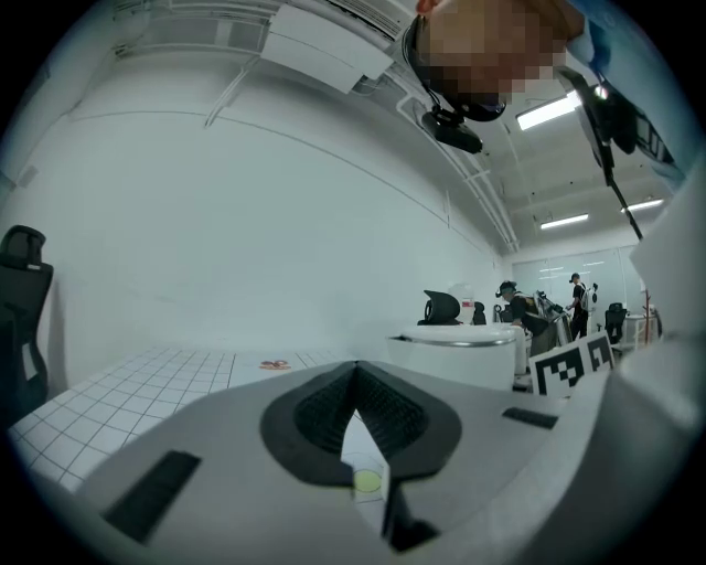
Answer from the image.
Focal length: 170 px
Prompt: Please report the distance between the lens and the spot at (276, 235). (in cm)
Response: About 75.5 centimetres from the camera.

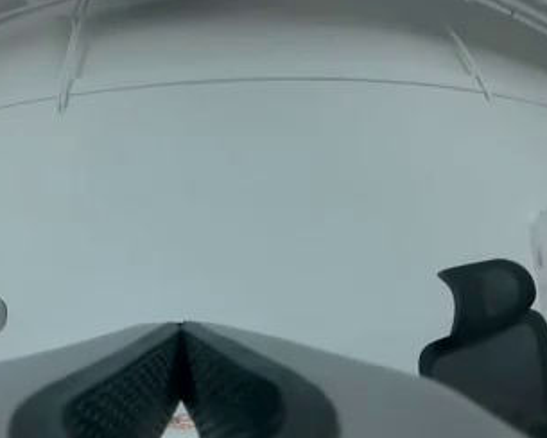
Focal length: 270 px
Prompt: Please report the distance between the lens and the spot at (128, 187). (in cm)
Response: About 89.2 centimetres from the camera.

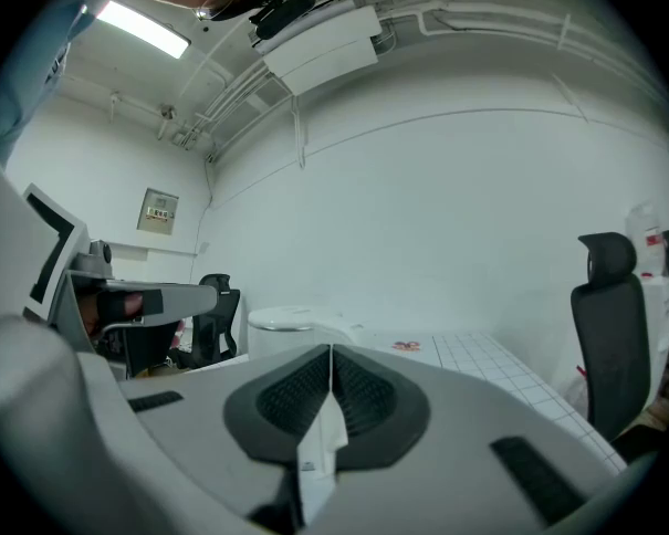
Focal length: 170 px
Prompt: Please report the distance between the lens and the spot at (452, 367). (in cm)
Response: About 40.1 centimetres from the camera.

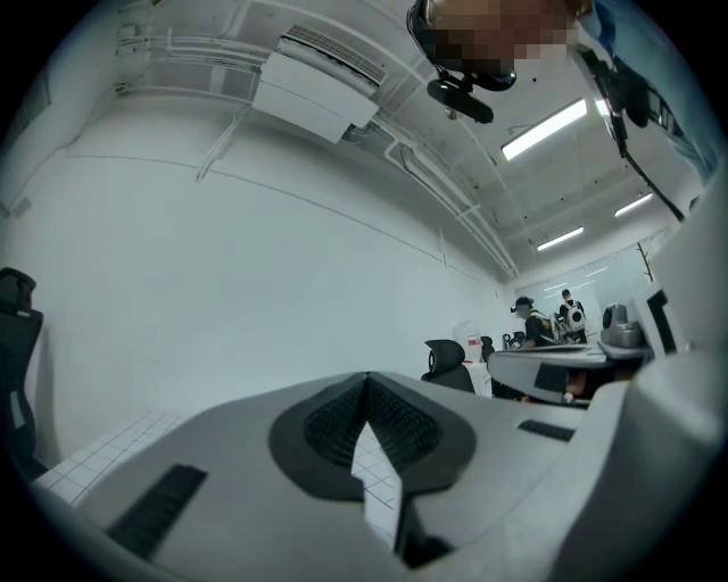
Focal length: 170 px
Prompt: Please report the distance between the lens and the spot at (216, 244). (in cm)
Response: About 64.6 centimetres from the camera.

